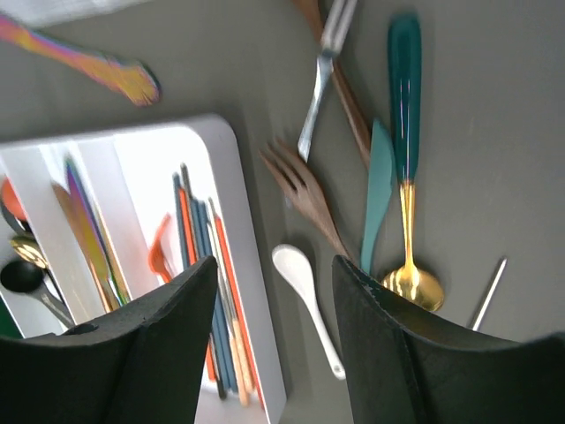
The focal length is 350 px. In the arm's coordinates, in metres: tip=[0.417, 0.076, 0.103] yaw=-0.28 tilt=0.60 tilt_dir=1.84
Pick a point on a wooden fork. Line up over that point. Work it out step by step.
Wooden fork: at (297, 181)
Spot straight below the gripper: (315, 205)
Error right in the image ~ -0.013 m
Error up in the image ~ 0.015 m
Image right, in the arm's axes = (cos(yaw), sin(yaw)) = (cos(-0.28), sin(-0.28)) = (0.961, -0.276)
Image up, in the arm's axes = (-sin(yaw), cos(yaw)) = (0.276, 0.961)
Move = error right * image right + error up * image up = -0.013 * (0.961, -0.276) + 0.015 * (0.276, 0.961) = (-0.008, 0.018) m
Target = tip + move = (0.417, 0.076) + (-0.008, 0.018) = (0.409, 0.094) m
Distance to move = sqrt((-0.008)**2 + 0.018**2) = 0.01970 m
Lined up already (within 0.02 m)? 0.01970 < 0.02, so yes
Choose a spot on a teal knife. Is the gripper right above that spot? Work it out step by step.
Teal knife: at (381, 168)
Spot straight below the gripper: (315, 205)
Error right in the image ~ 0.037 m
Error up in the image ~ 0.028 m
Image right, in the arm's axes = (cos(yaw), sin(yaw)) = (cos(-0.28), sin(-0.28)) = (0.961, -0.276)
Image up, in the arm's axes = (-sin(yaw), cos(yaw)) = (0.276, 0.961)
Move = error right * image right + error up * image up = 0.037 * (0.961, -0.276) + 0.028 * (0.276, 0.961) = (0.043, 0.017) m
Target = tip + move = (0.417, 0.076) + (0.043, 0.017) = (0.460, 0.093) m
Distance to move = sqrt(0.043**2 + 0.017**2) = 0.046 m
Lined up (within 0.02 m)? 0.046 >= 0.02, so no
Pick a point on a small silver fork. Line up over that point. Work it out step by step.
Small silver fork: at (338, 22)
Spot straight below the gripper: (315, 205)
Error right in the image ~ 0.007 m
Error up in the image ~ 0.102 m
Image right, in the arm's axes = (cos(yaw), sin(yaw)) = (cos(-0.28), sin(-0.28)) = (0.961, -0.276)
Image up, in the arm's axes = (-sin(yaw), cos(yaw)) = (0.276, 0.961)
Move = error right * image right + error up * image up = 0.007 * (0.961, -0.276) + 0.102 * (0.276, 0.961) = (0.035, 0.096) m
Target = tip + move = (0.417, 0.076) + (0.035, 0.096) = (0.452, 0.172) m
Distance to move = sqrt(0.035**2 + 0.096**2) = 0.102 m
Lined up already (within 0.02 m)? 0.102 >= 0.02, so no
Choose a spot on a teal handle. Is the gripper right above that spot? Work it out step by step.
Teal handle: at (404, 39)
Spot straight below the gripper: (315, 205)
Error right in the image ~ 0.041 m
Error up in the image ~ 0.093 m
Image right, in the arm's axes = (cos(yaw), sin(yaw)) = (cos(-0.28), sin(-0.28)) = (0.961, -0.276)
Image up, in the arm's axes = (-sin(yaw), cos(yaw)) = (0.276, 0.961)
Move = error right * image right + error up * image up = 0.041 * (0.961, -0.276) + 0.093 * (0.276, 0.961) = (0.065, 0.078) m
Target = tip + move = (0.417, 0.076) + (0.065, 0.078) = (0.482, 0.154) m
Distance to move = sqrt(0.065**2 + 0.078**2) = 0.102 m
Lined up (within 0.02 m)? 0.102 >= 0.02, so no
